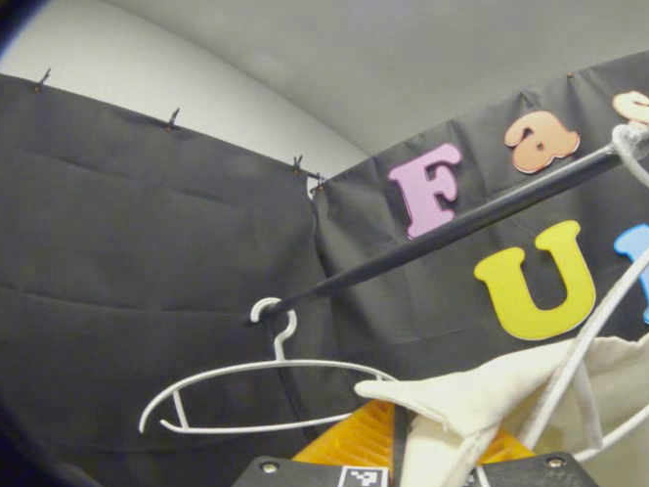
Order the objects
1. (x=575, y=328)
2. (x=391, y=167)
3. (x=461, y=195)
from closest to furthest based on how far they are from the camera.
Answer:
(x=575, y=328)
(x=461, y=195)
(x=391, y=167)

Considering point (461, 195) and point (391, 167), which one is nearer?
point (461, 195)

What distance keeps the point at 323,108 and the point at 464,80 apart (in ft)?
3.543

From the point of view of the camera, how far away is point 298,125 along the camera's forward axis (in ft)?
6.210

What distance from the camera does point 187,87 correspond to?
127.5 cm

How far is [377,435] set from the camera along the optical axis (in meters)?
0.094

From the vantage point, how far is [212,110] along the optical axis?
4.381 ft

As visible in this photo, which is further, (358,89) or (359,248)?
(358,89)

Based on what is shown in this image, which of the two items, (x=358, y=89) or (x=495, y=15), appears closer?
(x=495, y=15)

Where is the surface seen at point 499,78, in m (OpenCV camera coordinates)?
(1.208, -1.406, 1.739)

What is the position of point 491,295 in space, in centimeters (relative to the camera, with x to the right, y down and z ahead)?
(45.9, 17.5, 77.6)

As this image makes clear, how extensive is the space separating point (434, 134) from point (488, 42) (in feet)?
4.182

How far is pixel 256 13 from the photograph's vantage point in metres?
1.363

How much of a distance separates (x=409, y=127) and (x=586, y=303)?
2.143 m

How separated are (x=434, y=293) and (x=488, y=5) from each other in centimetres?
197.7

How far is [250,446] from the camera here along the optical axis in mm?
617

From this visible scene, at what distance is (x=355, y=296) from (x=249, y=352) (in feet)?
1.417

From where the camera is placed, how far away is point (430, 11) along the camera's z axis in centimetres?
132.6

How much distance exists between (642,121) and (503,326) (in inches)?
34.27

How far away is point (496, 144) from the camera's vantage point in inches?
35.53

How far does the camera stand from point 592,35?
1105 mm

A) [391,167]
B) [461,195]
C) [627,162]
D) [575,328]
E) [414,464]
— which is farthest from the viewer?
[391,167]

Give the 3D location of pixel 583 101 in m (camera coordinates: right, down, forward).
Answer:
(0.841, -0.566, 0.685)
